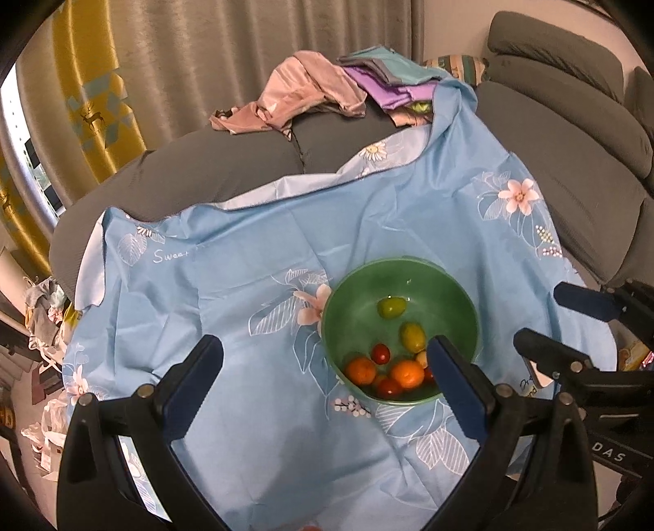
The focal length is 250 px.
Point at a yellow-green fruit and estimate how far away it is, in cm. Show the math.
Pixel: (391, 306)
Edge pixels: (377, 308), (406, 308)
Apparent size = 406 - 377 = 29 px
Actual size ≈ 4.5 cm
Distance from the camera = focal length × actual size / apparent size = 250 × 4.5 / 29 = 38.8 cm
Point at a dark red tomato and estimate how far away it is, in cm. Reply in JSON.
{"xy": [380, 354], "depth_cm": 32.7}
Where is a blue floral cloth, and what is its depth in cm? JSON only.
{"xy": [280, 447], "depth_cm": 26.9}
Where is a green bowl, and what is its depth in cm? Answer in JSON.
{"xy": [437, 303], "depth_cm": 36.2}
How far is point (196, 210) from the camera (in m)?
0.470
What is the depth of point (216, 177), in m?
0.498
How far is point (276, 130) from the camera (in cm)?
52.7
